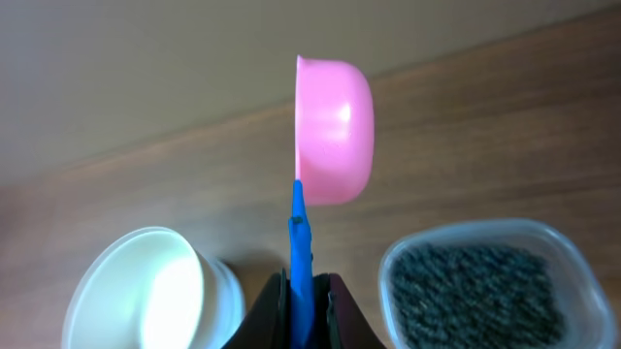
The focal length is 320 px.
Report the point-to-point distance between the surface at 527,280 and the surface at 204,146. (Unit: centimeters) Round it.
Approx. 49 centimetres.
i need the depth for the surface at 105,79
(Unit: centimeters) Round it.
Approx. 48 centimetres.
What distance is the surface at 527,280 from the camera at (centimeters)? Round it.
Approx. 28 centimetres.
